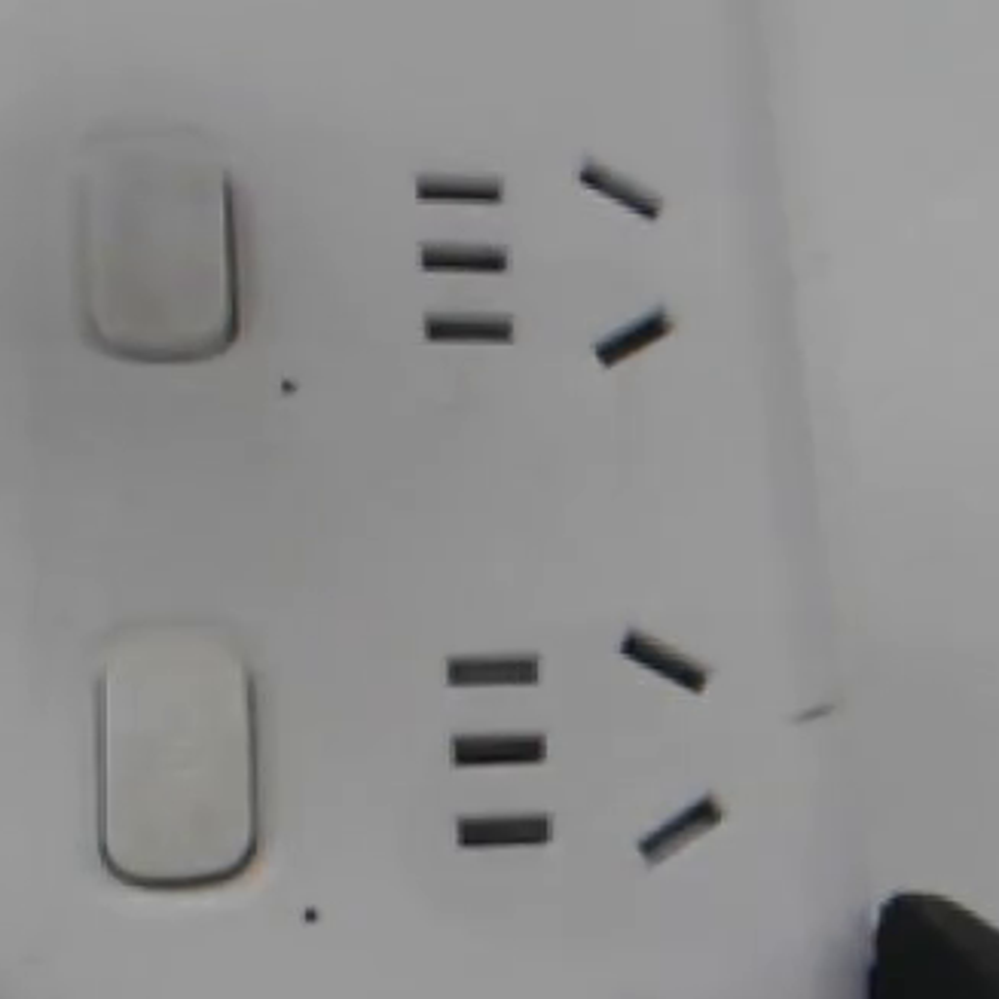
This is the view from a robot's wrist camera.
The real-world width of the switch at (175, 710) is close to 11 mm.
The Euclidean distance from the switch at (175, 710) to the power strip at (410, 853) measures 21 mm.
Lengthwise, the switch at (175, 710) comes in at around 19 mm.
